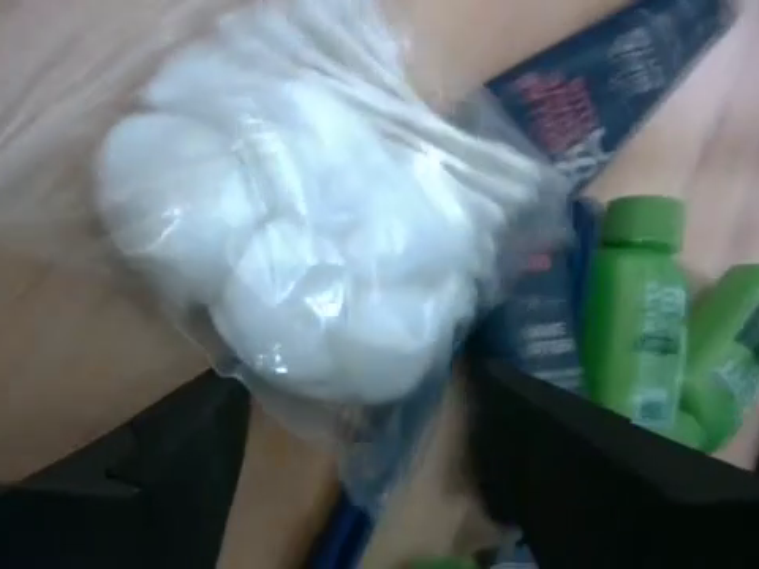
For alignment with the green bottle at (x=634, y=313), the direction of travel is right.
Looking through the camera, the green bottle at (x=634, y=313) is about 14.8 cm away.
